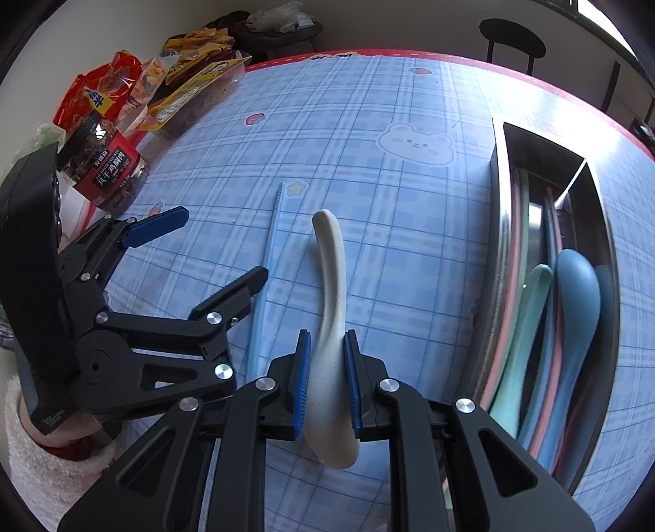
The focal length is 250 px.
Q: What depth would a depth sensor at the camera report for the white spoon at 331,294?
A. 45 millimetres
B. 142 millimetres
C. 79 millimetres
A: B.
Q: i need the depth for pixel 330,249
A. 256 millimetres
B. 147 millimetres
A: B.
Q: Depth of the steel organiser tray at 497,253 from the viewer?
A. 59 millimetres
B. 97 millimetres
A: B.
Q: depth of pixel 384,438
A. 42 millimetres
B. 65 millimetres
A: B.
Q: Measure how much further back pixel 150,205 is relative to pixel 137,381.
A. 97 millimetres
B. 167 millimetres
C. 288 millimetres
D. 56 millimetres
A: B.
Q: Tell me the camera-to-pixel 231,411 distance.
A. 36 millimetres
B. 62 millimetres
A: B.
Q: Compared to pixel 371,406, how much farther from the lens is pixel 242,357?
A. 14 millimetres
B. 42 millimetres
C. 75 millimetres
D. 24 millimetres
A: C.
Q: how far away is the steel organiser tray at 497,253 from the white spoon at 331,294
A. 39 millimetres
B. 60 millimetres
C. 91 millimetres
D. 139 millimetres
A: C.
